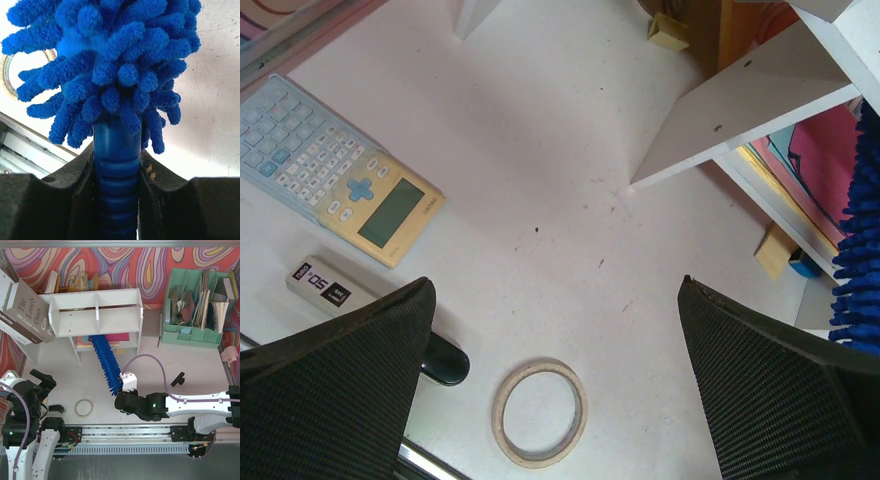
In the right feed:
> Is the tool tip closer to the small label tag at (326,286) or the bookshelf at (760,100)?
the small label tag
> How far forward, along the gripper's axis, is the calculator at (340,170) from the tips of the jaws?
16.2 cm
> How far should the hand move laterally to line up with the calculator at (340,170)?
17.5 cm to the left
